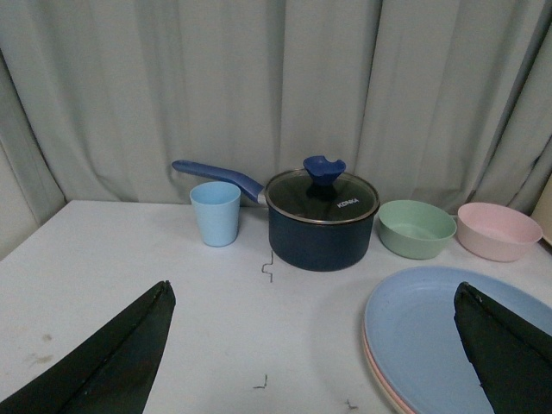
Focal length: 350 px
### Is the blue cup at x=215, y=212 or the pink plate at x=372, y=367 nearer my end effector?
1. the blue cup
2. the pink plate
2.

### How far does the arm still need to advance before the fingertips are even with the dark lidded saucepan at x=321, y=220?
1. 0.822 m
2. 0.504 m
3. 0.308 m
3.

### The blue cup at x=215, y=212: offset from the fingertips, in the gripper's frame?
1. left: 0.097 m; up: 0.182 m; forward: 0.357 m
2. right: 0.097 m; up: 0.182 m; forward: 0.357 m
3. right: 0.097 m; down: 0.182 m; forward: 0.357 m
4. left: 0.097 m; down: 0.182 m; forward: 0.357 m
4.

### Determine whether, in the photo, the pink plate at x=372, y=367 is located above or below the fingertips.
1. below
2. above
1.

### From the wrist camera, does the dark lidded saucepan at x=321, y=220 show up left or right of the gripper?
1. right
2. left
1.

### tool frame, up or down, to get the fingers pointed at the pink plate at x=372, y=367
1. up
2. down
2.

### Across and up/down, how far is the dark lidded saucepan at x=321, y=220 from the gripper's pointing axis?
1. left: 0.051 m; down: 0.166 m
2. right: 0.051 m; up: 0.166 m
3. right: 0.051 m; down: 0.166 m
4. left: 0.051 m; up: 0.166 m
3.

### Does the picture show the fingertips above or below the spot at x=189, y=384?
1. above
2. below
1.

